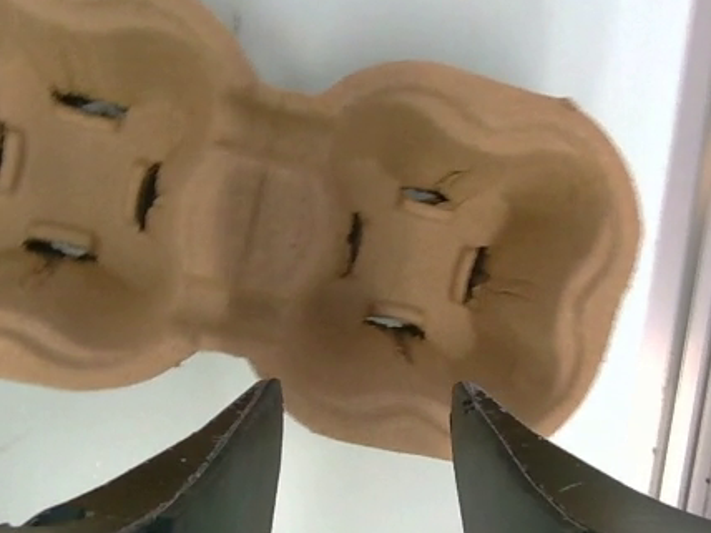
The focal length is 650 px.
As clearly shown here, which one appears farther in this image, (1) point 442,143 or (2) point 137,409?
(2) point 137,409

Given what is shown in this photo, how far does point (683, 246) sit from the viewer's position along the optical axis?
0.922ft

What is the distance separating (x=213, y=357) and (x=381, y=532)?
9.7 centimetres

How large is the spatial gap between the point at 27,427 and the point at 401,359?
0.136 m

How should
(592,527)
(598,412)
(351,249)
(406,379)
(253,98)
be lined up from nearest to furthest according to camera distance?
(592,527), (253,98), (406,379), (351,249), (598,412)

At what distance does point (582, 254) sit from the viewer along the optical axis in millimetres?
185

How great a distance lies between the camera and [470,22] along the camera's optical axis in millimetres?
243

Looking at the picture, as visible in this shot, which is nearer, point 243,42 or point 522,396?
point 522,396

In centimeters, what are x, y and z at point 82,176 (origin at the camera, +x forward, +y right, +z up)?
(20.1, -8.3, 2.7)

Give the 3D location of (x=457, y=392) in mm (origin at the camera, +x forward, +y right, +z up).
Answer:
(135, 22, -27)

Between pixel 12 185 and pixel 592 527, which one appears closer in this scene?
pixel 592 527

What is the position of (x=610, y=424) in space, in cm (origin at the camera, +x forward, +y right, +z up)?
(26.6, 10.7, -6.6)

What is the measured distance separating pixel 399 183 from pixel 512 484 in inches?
5.57

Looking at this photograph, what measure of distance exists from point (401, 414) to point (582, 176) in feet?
0.276

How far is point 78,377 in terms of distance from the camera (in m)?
0.161

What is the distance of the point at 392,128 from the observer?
0.603 feet

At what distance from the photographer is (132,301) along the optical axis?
18.6 centimetres

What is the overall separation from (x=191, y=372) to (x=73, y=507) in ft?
0.527

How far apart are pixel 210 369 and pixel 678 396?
21.0 centimetres

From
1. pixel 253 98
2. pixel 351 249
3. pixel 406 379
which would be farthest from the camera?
pixel 351 249

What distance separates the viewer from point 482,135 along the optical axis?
0.578ft

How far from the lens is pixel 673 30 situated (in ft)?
0.844

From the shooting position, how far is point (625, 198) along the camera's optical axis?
0.182 m
